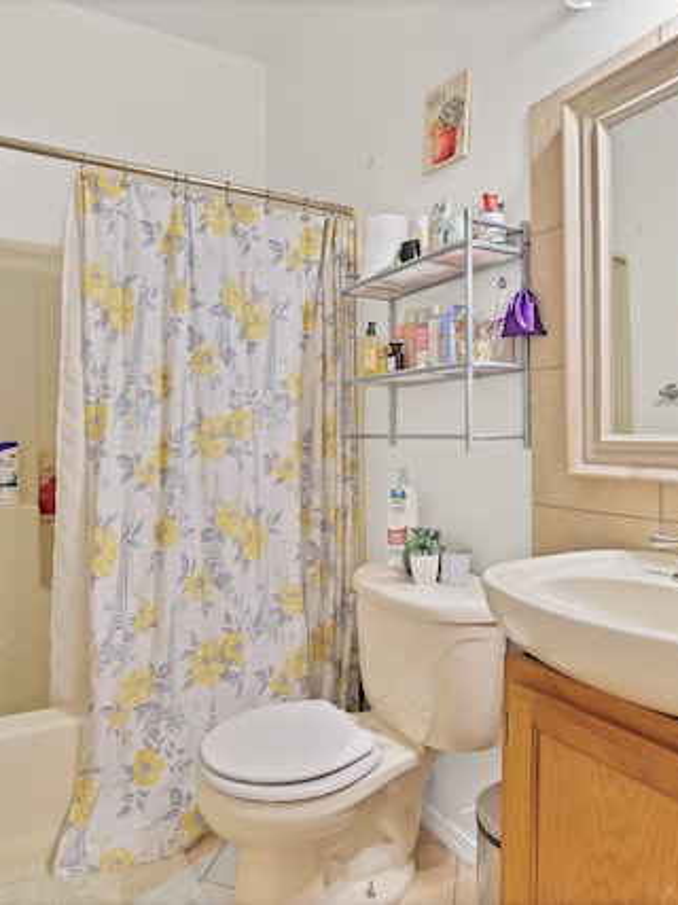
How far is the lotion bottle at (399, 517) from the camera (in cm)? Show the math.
Edge pixels: (404, 467), (399, 567)
Real span ≈ 27.4 cm
Apparent span = √((404 - 399)² + (567 - 467)²) = 100 px
Focal length ≈ 630 px
Distance = focal length · real span / apparent span = 630 · 27.4 / 100 = 172.6 cm
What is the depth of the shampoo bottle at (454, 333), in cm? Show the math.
Edge pixels: (453, 303), (452, 363)
Real span ≈ 14.7 cm
Apparent span = √((453 - 452)² + (363 - 303)²) = 60 px
Distance = focal length · real span / apparent span = 630 · 14.7 / 60 = 154.3 cm
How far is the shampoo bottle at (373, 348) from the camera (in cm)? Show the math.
Edge pixels: (372, 321), (372, 375)
Real span ≈ 15.8 cm
Apparent span = 375 - 321 = 54 px
Distance = focal length · real span / apparent span = 630 · 15.8 / 54 = 184.3 cm
